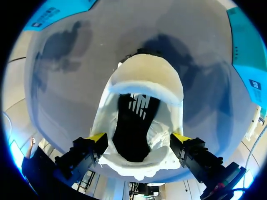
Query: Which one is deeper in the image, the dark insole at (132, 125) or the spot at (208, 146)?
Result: The spot at (208, 146).
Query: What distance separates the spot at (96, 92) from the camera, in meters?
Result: Roughly 0.166m.
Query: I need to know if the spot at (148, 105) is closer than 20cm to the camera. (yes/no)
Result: Yes.
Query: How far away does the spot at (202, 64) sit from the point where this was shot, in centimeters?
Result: Roughly 13.9cm.
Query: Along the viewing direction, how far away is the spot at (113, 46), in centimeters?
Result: Roughly 13.5cm.
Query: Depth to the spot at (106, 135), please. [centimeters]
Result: Roughly 10.6cm.
